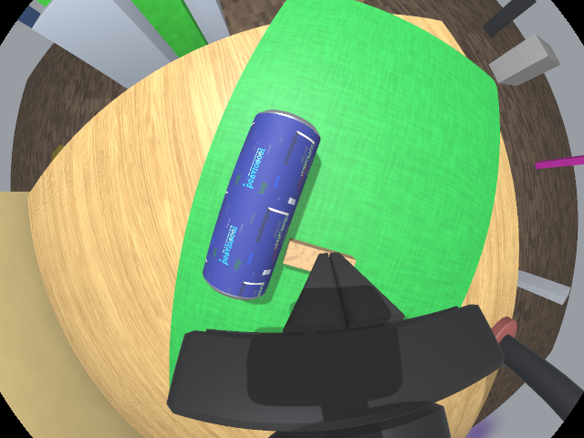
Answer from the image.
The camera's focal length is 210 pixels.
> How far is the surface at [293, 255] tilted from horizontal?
approximately 0°
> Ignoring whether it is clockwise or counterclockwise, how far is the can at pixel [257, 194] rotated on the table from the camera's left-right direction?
approximately 70°
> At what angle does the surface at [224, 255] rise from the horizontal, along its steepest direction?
approximately 18°
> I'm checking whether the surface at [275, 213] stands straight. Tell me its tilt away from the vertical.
approximately 55°
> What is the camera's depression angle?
approximately 86°
